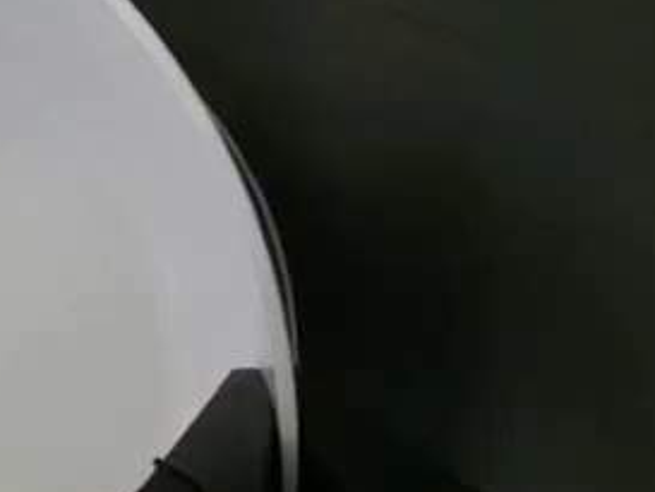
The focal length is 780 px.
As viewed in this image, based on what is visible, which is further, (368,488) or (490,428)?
(490,428)

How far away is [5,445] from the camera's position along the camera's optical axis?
5.53 inches

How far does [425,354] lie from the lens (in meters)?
0.207

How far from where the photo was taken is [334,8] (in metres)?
0.210

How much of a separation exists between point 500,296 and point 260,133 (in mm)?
75

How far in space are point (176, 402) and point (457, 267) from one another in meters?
0.094

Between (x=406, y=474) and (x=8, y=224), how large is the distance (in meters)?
0.097

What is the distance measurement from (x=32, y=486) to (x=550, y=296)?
0.437ft

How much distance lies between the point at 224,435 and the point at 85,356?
6.9 centimetres

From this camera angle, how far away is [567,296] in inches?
8.11

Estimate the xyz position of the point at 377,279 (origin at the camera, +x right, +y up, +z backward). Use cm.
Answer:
(1.2, -0.9, -20.7)

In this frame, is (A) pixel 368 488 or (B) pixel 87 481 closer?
(A) pixel 368 488

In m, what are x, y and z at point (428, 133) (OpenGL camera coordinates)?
(0.025, 0.029, -0.209)

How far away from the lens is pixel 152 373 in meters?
0.138

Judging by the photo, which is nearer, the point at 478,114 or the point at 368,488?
the point at 368,488

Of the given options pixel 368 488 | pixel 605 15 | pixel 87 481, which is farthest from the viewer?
pixel 605 15

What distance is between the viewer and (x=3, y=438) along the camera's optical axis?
141 millimetres

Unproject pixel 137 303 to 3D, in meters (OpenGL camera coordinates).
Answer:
(-0.035, -0.011, -0.137)

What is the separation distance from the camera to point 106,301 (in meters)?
0.138

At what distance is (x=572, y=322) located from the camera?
0.675 feet

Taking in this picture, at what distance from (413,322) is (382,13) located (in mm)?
81

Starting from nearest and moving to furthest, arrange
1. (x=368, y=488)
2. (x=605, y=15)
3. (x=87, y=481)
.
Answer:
(x=368, y=488)
(x=87, y=481)
(x=605, y=15)

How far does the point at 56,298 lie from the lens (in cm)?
13.9
